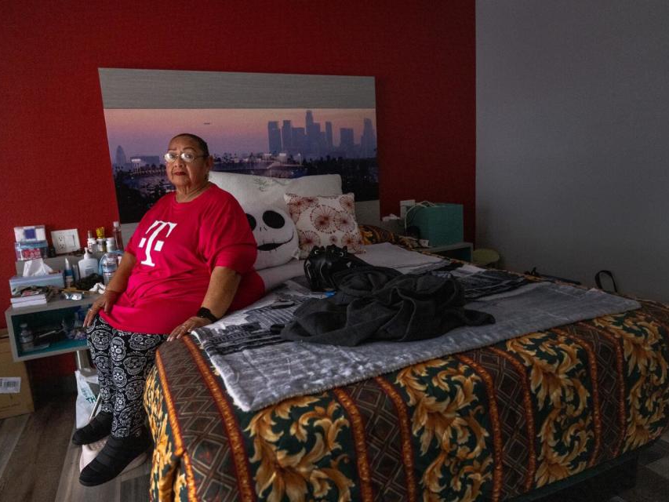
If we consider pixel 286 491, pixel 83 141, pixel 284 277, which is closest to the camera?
pixel 286 491

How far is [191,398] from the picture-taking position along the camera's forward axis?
107 centimetres

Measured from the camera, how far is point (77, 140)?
253 cm

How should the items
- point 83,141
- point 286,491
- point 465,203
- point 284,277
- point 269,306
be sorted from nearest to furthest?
point 286,491 < point 269,306 < point 284,277 < point 83,141 < point 465,203

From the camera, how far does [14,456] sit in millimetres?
1986

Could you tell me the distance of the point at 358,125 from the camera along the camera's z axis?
329 centimetres

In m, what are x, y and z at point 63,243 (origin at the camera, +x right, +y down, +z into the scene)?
(-1.57, -0.04, 2.55)

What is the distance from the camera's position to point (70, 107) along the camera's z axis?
8.17 ft

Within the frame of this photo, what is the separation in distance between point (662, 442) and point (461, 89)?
289cm

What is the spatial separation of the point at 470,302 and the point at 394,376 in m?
0.67

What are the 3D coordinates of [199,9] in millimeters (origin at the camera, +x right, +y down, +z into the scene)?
(-825, -1473, 2717)

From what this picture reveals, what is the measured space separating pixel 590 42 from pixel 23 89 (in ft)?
11.3

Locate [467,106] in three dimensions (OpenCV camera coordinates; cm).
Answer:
(114, -123, 386)

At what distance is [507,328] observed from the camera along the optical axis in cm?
139

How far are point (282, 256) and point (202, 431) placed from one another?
1.47 m

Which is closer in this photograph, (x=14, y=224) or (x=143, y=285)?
(x=143, y=285)

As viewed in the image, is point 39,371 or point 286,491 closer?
point 286,491

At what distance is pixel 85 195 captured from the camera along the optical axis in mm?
2576

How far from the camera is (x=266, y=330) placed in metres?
1.49

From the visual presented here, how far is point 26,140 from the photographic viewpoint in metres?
2.42

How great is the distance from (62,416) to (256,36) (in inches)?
99.3

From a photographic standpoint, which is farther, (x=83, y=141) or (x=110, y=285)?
(x=83, y=141)

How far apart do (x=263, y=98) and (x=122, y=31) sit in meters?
0.88
